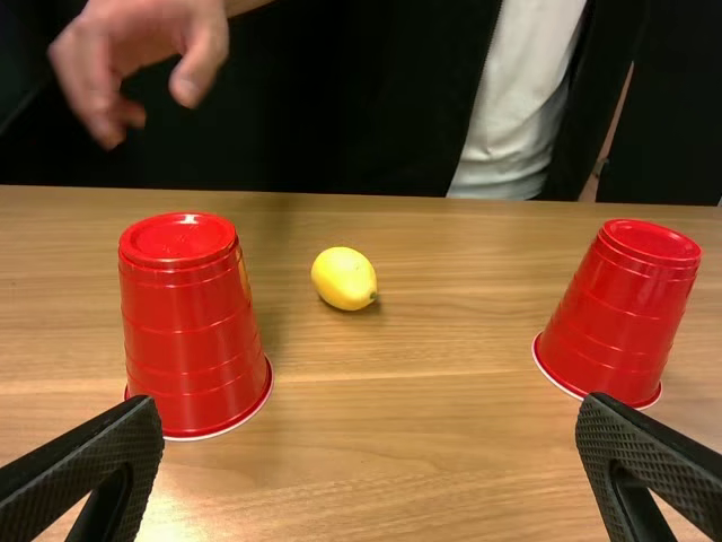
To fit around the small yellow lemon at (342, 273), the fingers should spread 2 inches.
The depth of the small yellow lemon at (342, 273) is 14 inches.
